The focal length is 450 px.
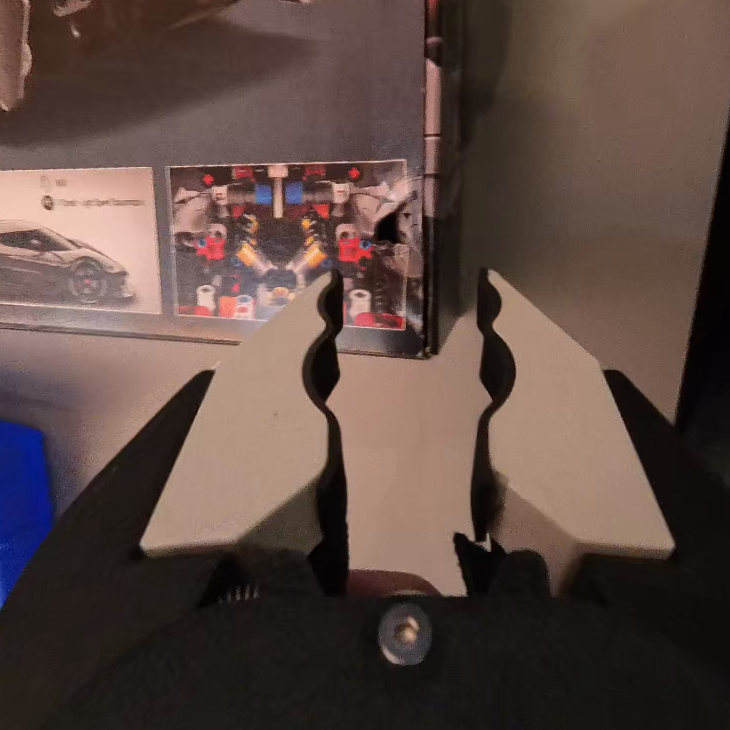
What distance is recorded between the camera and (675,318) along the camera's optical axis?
18.9 centimetres

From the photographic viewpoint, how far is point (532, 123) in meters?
0.183

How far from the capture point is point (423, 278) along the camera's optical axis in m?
0.156

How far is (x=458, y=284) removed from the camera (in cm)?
21.0

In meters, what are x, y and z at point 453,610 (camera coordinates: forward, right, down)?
(0.053, 0.011, 0.027)

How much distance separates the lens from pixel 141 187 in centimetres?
18.6

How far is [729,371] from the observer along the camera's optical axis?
0.236 metres

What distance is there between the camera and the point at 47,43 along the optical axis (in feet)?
0.591

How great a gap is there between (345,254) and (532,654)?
0.138 m

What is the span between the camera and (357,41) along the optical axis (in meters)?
0.139

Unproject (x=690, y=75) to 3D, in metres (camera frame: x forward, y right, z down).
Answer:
(0.157, 0.133, -0.119)

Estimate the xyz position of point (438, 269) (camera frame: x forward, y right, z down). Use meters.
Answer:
(0.157, 0.028, -0.036)

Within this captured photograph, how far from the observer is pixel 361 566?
29.6 cm
